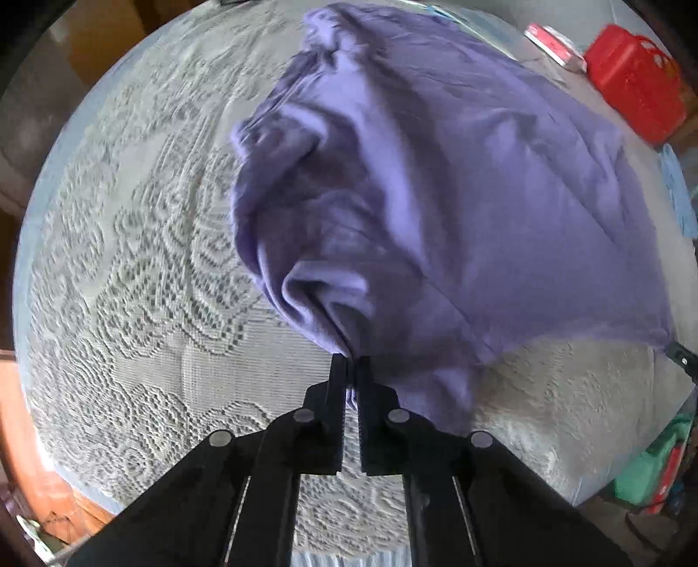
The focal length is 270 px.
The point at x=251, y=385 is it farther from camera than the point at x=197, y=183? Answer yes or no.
no
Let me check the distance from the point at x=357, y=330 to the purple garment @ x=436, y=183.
I get 10.0 cm.
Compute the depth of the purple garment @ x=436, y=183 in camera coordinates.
Close to 14.8 cm.
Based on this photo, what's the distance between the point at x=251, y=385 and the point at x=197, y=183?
About 13.5 cm apart.
